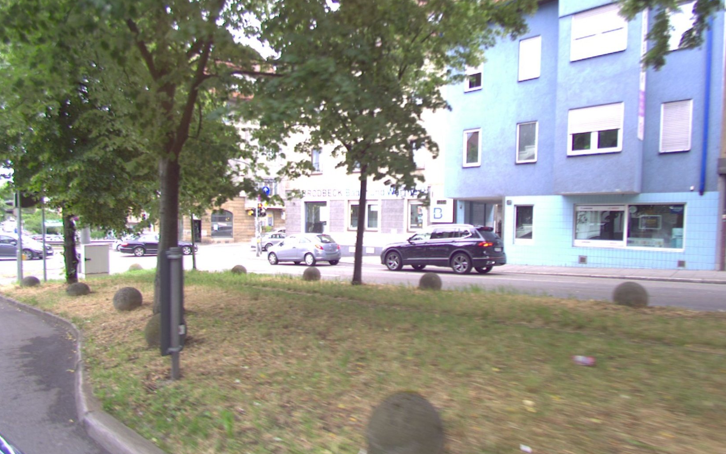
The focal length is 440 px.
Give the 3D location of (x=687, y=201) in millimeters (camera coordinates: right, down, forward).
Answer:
(10637, -804, 14424)

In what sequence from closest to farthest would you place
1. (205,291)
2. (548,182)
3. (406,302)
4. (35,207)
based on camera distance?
(406,302) < (205,291) < (35,207) < (548,182)

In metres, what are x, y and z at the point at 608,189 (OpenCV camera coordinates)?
(8.38, -1.25, 15.04)

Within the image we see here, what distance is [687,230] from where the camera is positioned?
1444 centimetres

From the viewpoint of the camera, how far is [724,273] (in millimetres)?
13173

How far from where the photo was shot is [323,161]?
26.9 meters

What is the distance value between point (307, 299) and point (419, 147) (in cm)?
326

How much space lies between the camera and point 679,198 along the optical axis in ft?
47.7

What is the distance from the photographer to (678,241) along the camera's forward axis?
1465 cm

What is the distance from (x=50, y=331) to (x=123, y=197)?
13.0 ft

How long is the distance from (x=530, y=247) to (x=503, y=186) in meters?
2.72

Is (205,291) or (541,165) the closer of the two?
(205,291)

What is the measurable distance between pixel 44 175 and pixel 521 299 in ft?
41.0

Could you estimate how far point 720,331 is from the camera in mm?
4780

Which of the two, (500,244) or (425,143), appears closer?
(425,143)

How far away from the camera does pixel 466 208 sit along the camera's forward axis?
2246 centimetres

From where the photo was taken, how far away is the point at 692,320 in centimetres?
512

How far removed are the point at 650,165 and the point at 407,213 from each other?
11696 millimetres

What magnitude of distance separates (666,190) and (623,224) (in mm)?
1822

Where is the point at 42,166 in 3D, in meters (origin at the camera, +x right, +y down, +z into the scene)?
(-8.91, -1.63, 12.45)

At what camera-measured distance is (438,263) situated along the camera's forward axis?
15056 millimetres

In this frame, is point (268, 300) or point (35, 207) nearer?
point (268, 300)

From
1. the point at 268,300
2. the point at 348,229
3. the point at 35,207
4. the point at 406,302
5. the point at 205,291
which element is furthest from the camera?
the point at 348,229
